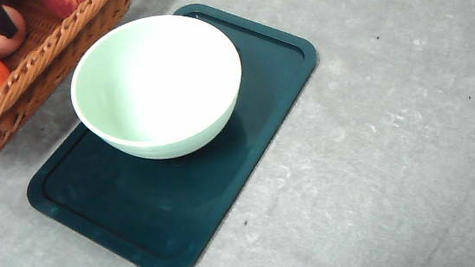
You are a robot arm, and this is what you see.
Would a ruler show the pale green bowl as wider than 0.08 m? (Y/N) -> Y
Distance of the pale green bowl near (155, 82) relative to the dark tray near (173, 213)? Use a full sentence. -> As the crow flies, the dark tray to the pale green bowl is 0.124 m.
